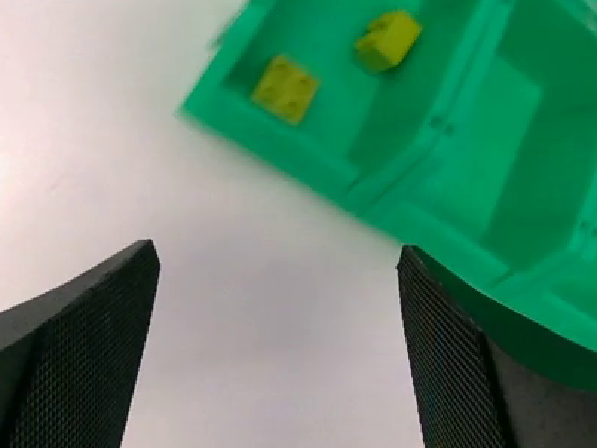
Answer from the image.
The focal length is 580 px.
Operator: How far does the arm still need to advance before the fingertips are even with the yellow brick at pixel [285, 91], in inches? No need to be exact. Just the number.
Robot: 7
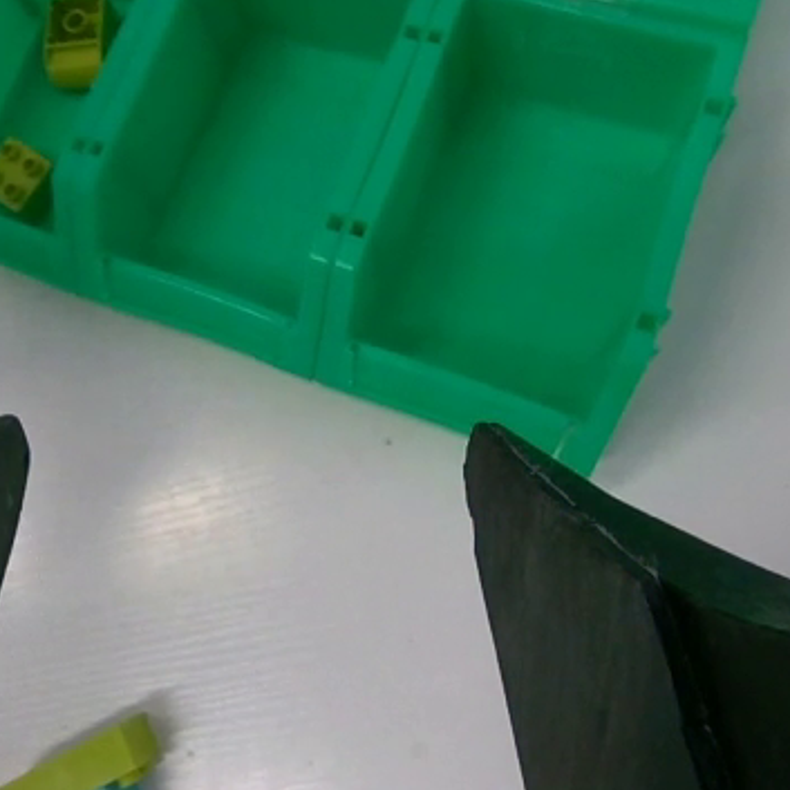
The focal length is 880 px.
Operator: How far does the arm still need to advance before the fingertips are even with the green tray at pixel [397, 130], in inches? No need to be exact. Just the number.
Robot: 8
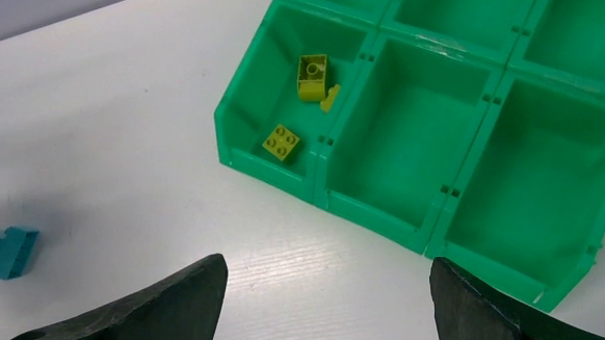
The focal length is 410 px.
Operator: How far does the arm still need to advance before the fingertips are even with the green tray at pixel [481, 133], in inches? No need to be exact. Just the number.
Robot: 8
